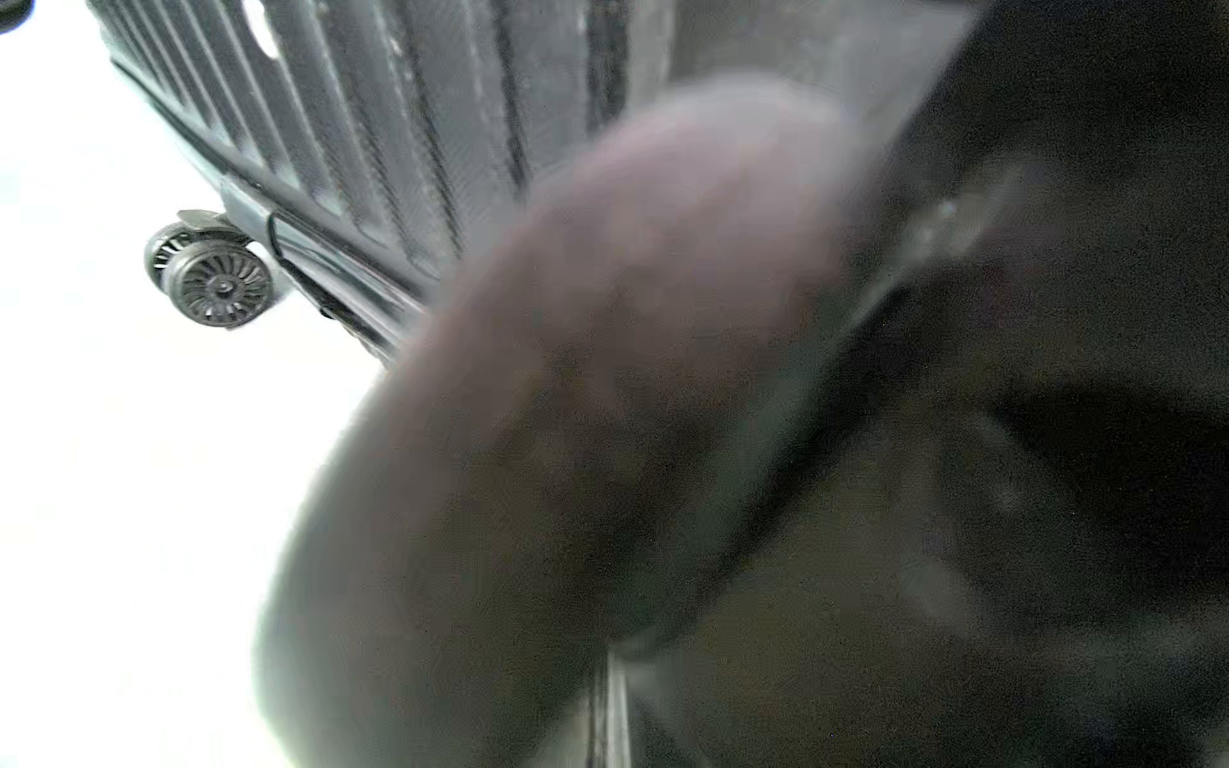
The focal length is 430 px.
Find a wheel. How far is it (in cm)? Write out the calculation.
Pixel: (215, 278)
Endpoints: (217, 240), (217, 326)
Size in pixels = 326 - 240 = 86 px
Real size: about 5.1 cm
Depth = focal length * real size / size in pixels = 430 * 5.1 / 86 = 25.5 cm
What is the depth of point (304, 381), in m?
0.26
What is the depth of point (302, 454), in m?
0.23
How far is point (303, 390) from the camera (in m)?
0.26
